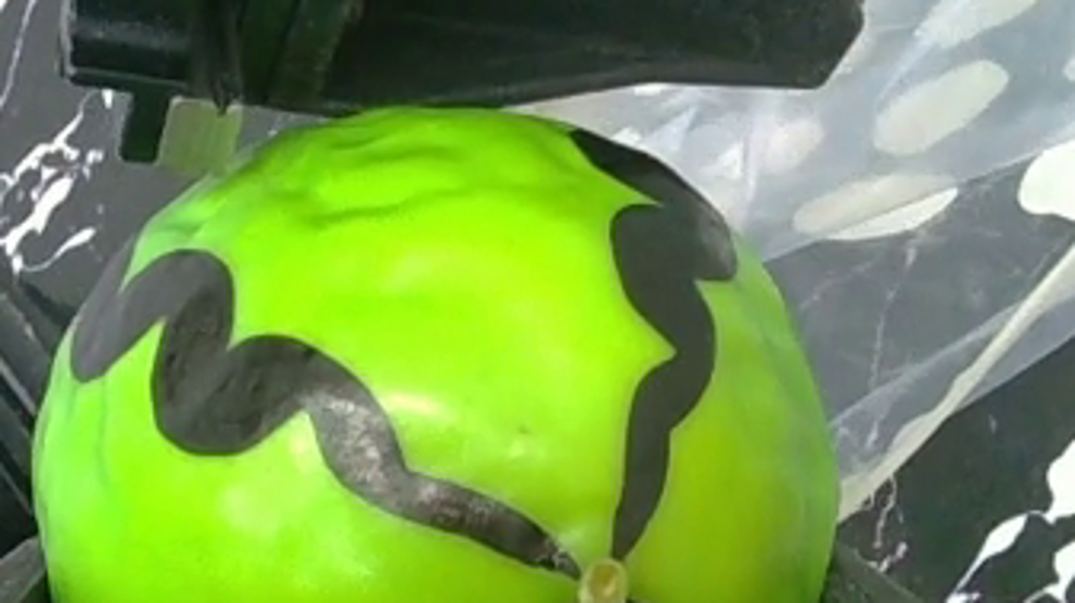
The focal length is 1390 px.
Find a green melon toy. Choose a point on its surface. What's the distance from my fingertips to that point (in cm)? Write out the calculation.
Where the fingertips would meet: at (440, 568), depth ≈ 14.9 cm
Green melon toy: at (441, 489), depth ≈ 10.4 cm
Ahead = object depth - fingertip depth = 10.4 - 14.9 = -4.5 cm
Right of the fingertips ≈ 0.1 cm
Down from the fingertips ≈ -1.2 cm
Distance = √(ahead² + right² + down²) = √((-4.5)² + 0.1² + (-1.2)²) = 4.7 cm
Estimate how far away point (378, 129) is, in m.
0.123
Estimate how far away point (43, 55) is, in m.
0.515
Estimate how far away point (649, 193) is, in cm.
12.1
